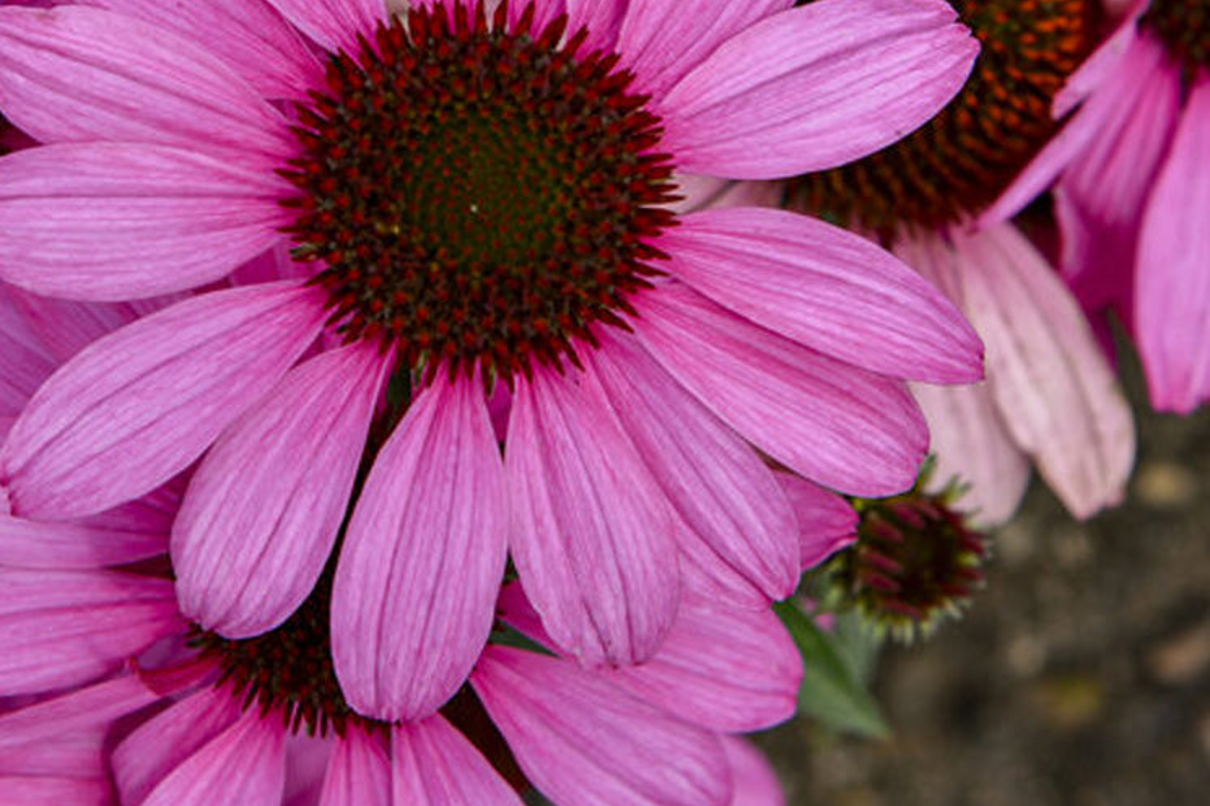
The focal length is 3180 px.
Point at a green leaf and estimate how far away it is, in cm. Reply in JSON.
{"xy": [835, 675], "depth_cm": 30.9}
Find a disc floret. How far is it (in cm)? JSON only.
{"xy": [477, 190], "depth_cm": 26.3}
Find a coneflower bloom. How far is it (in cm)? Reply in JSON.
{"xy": [461, 203], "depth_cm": 26.2}
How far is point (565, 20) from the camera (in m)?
0.27
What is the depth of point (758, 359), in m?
0.26
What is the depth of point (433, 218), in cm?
26.2
